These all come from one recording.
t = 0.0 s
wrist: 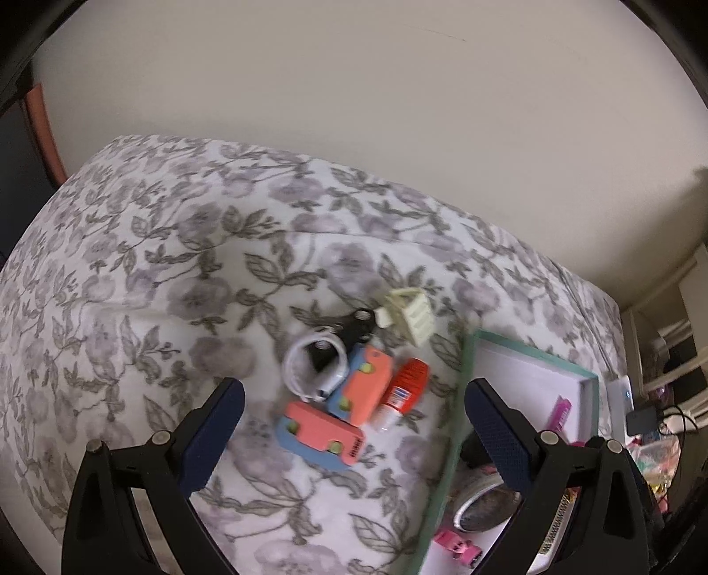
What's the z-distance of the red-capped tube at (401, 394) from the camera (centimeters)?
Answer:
22.4cm
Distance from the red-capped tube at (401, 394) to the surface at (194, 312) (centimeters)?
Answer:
21.7cm
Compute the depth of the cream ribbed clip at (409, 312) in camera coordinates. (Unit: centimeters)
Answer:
22.9cm
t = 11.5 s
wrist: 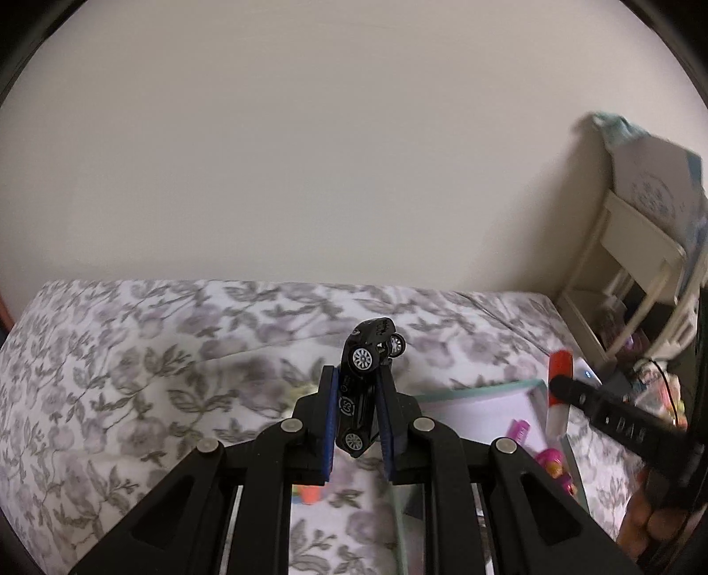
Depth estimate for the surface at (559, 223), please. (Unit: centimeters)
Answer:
41.3cm
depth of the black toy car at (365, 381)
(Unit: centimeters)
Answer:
11.8cm
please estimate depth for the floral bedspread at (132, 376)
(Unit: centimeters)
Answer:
27.0cm
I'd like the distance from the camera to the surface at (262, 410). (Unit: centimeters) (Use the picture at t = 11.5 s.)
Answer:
27.5cm
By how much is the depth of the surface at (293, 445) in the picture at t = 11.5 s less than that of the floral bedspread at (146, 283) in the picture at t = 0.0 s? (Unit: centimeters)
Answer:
17.4cm
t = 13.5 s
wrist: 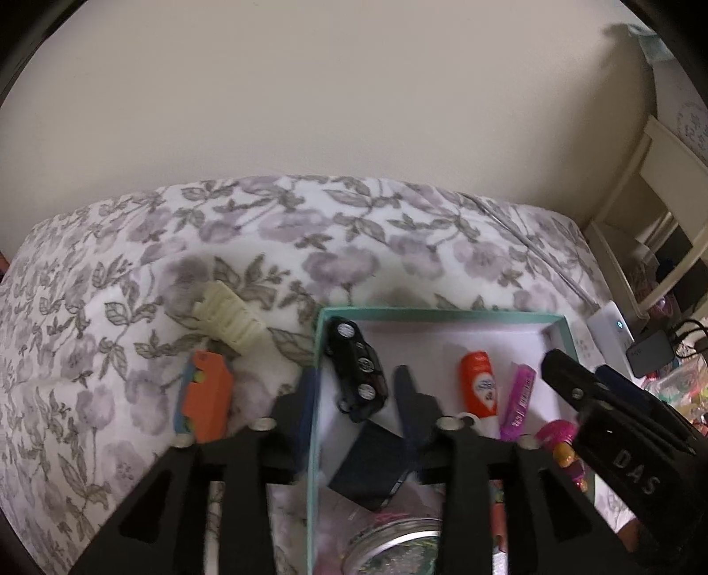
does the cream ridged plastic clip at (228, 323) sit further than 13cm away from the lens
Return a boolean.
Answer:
true
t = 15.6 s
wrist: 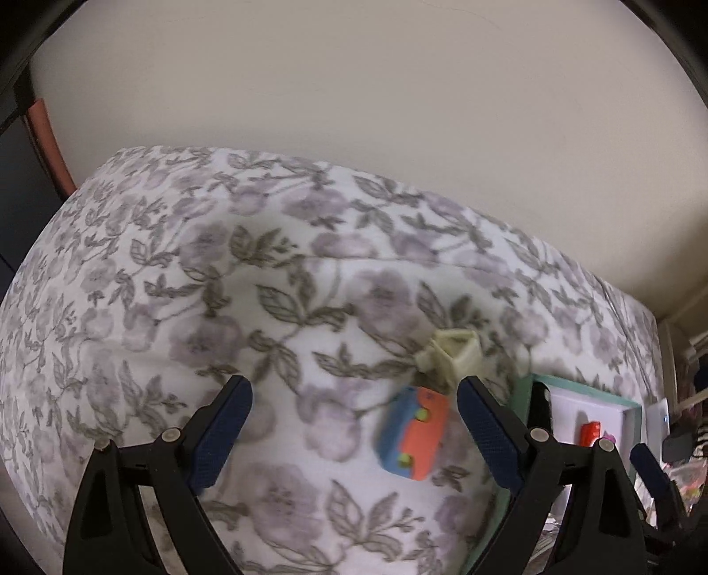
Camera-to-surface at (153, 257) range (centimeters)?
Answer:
25.6cm
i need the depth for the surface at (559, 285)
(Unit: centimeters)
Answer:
28.4cm
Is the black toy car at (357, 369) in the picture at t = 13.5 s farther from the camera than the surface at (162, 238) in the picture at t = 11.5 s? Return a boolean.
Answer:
false
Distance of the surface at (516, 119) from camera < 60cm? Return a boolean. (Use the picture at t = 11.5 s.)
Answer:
true
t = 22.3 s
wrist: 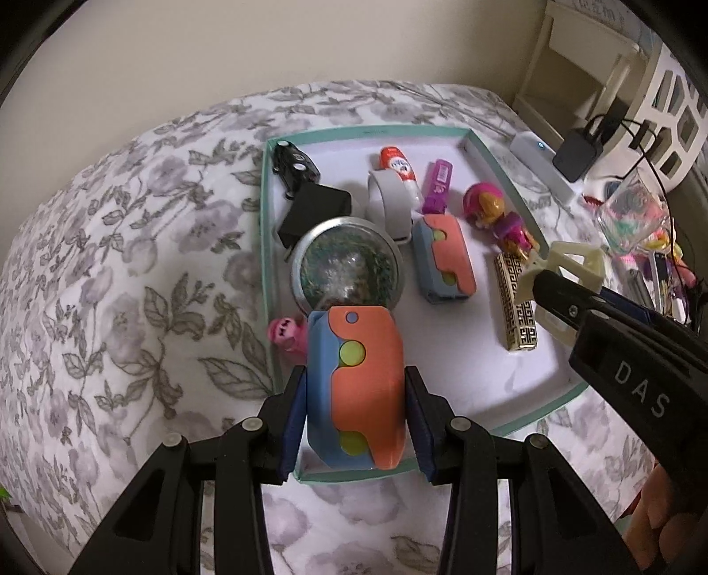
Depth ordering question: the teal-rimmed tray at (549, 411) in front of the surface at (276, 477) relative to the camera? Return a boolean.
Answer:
false
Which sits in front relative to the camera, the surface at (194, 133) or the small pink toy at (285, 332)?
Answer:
the small pink toy at (285, 332)
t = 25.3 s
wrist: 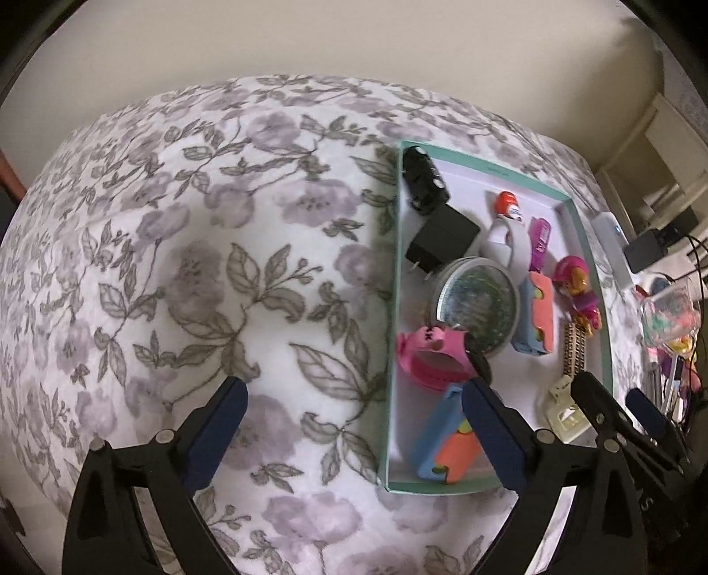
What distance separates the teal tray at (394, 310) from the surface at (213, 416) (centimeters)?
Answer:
12.8cm
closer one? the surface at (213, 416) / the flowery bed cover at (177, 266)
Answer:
the surface at (213, 416)
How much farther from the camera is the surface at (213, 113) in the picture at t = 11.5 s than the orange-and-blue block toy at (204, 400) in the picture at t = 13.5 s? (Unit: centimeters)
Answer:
10.9cm
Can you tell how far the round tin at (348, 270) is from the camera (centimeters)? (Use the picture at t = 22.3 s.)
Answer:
16.4cm
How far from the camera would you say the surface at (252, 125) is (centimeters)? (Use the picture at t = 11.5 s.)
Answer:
29.6cm
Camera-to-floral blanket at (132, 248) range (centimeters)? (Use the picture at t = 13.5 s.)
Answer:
25.8cm
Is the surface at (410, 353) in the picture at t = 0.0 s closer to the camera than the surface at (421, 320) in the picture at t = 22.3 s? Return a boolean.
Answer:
false
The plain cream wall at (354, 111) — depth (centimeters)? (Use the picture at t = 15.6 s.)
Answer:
28.9cm
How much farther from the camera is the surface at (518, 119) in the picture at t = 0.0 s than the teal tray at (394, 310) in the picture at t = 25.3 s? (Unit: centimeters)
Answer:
7.8cm
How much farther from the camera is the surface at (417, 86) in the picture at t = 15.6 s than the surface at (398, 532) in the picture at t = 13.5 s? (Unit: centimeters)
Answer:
13.9cm
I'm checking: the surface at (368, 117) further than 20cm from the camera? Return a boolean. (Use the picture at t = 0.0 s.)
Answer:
true
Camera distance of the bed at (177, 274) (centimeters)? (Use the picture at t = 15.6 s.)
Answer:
24.7cm
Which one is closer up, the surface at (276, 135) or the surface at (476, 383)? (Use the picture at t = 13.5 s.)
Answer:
the surface at (476, 383)
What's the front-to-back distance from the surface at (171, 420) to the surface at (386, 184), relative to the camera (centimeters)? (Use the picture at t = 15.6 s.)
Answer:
15.5cm
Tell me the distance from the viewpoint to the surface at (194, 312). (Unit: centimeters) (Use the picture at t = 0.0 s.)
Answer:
24.6cm
